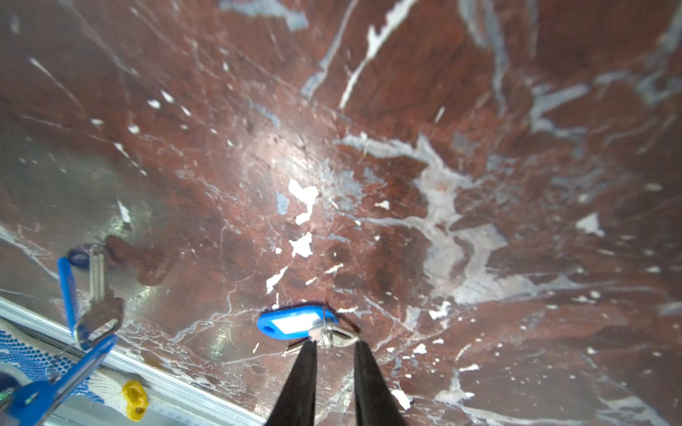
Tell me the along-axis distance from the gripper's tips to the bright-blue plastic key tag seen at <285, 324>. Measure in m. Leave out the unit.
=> 0.03
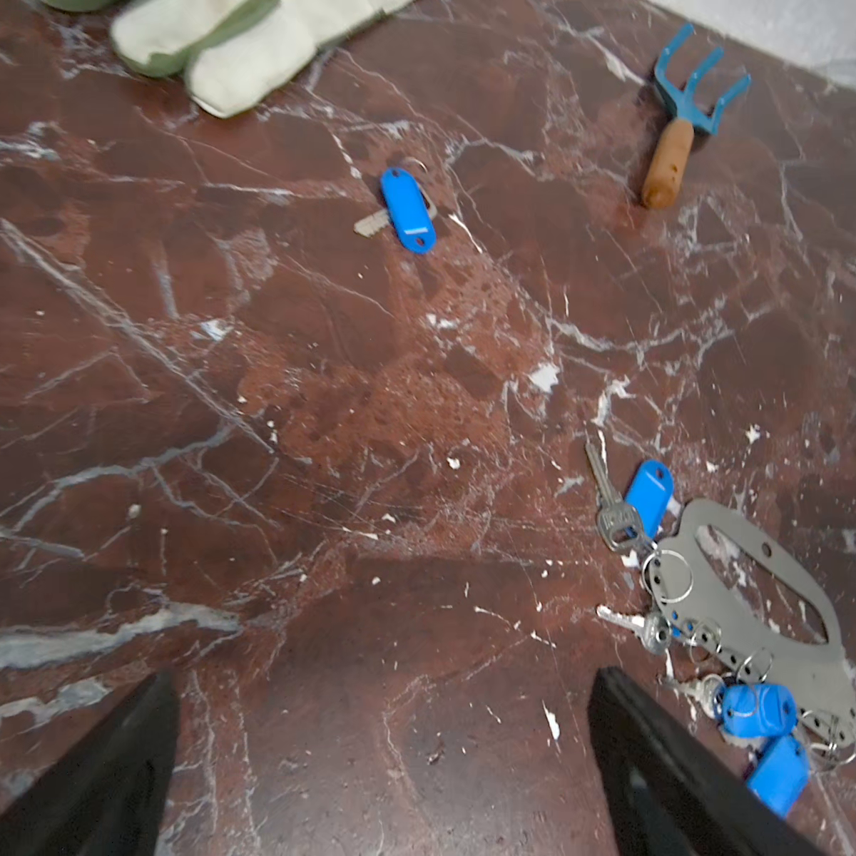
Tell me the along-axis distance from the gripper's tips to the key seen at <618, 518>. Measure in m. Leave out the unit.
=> 0.14
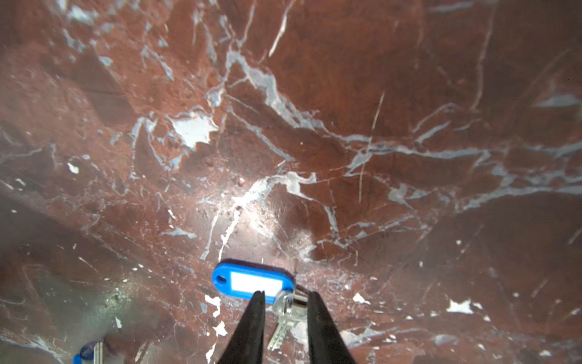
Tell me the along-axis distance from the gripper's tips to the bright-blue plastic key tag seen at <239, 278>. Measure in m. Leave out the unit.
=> 0.02
